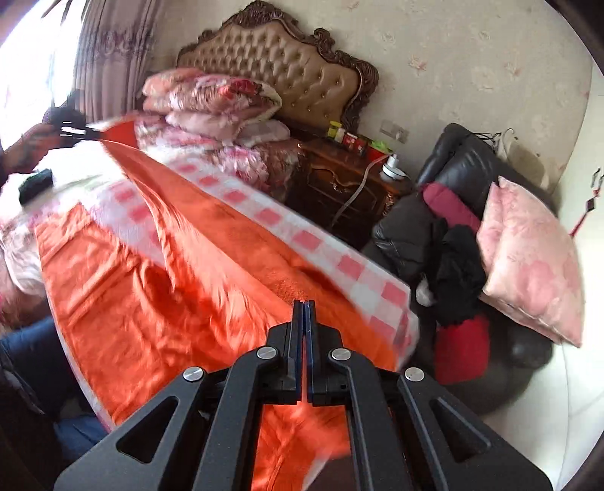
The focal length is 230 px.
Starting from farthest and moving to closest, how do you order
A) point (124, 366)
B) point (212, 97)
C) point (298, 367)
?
point (212, 97) → point (124, 366) → point (298, 367)

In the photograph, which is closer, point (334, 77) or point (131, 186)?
point (131, 186)

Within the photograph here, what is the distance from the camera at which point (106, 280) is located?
0.313m

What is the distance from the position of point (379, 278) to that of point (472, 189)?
0.748 m

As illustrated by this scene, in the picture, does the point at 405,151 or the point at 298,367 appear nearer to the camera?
the point at 298,367

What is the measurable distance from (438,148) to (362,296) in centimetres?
98.3

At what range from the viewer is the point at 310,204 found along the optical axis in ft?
4.086

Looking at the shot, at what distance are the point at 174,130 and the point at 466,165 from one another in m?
1.692

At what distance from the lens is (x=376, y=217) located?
111.1 cm

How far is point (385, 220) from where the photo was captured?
0.740 m

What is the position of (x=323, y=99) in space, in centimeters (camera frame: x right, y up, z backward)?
(12.4, 96.8, -126.3)

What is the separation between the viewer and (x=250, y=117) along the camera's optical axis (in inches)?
48.31

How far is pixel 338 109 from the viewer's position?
49.49 inches

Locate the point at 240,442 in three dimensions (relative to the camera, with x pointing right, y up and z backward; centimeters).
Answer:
(-1.5, -4.6, -4.1)

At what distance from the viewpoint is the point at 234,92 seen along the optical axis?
984mm

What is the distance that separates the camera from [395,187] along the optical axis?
1.016 m

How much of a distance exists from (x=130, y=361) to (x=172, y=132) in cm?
145.4

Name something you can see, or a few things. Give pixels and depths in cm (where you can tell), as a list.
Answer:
- pink cushion [529,257]
- tufted headboard [287,64]: 123.4 cm
- dark wooden nightstand [347,178]: 108.4 cm
- red-and-white checked sheet [362,272]: 50.7 cm
- orange pants [159,302]: 31.6 cm
